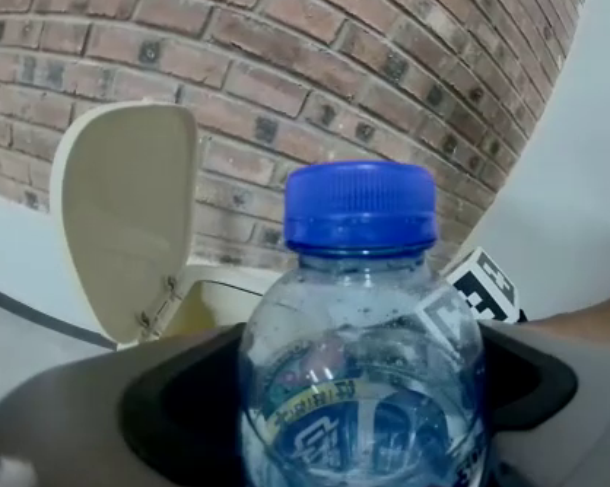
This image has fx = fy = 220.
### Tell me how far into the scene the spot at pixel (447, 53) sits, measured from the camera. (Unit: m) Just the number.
0.246

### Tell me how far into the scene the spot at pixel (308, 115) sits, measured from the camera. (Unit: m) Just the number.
0.309

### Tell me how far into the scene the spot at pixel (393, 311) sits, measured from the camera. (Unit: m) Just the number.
0.072

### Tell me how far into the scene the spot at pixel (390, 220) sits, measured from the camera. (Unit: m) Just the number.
0.071

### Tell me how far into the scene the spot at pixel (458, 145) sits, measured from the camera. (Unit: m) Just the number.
0.358

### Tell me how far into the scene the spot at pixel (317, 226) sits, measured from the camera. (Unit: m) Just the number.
0.079

